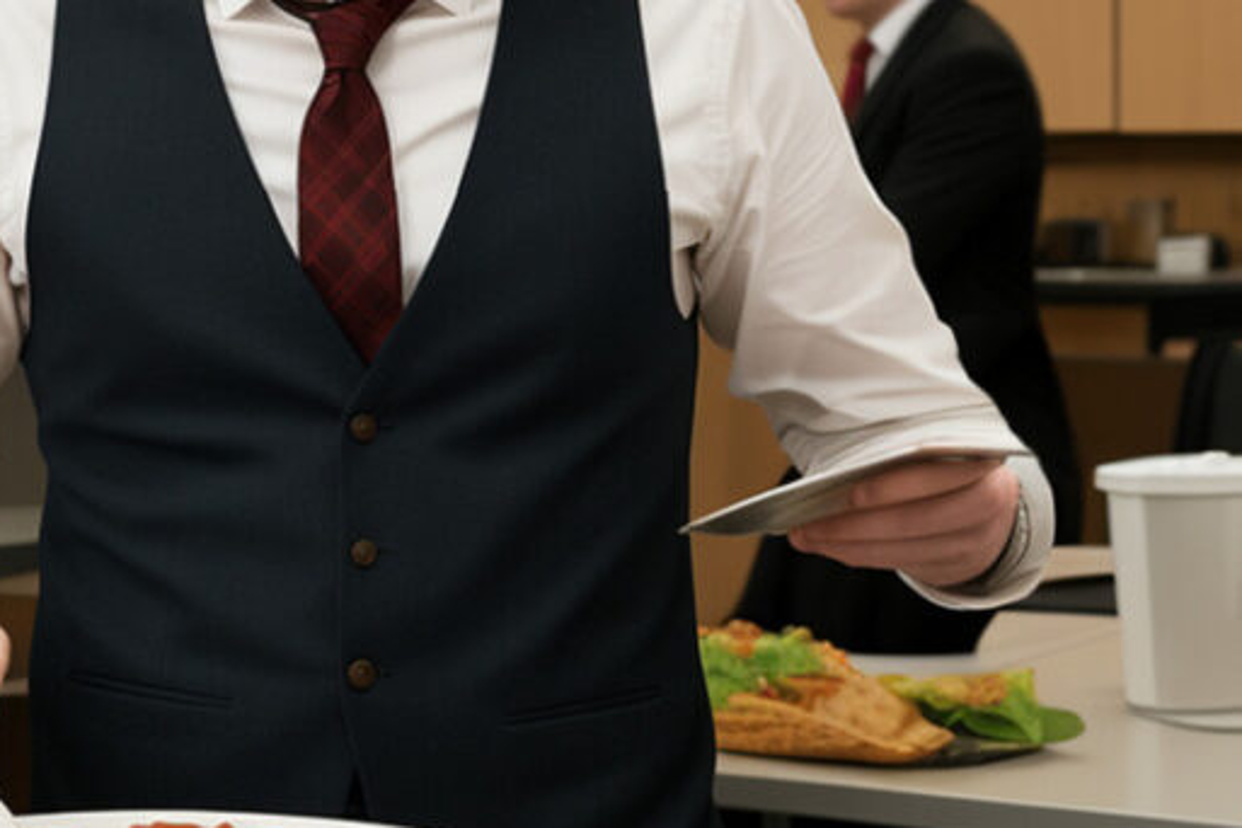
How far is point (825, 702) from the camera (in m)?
2.594
